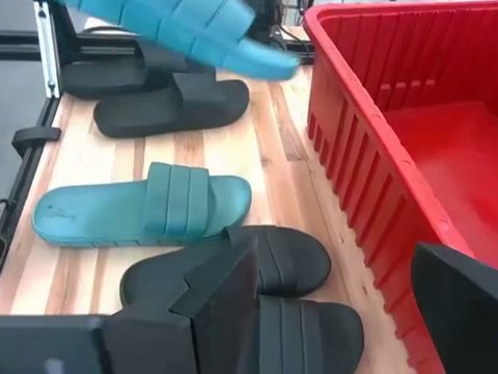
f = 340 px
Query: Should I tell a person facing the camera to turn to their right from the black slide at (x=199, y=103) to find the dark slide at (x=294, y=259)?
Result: No.
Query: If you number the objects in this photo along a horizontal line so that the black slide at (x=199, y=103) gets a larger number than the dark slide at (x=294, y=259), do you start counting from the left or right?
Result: Right.
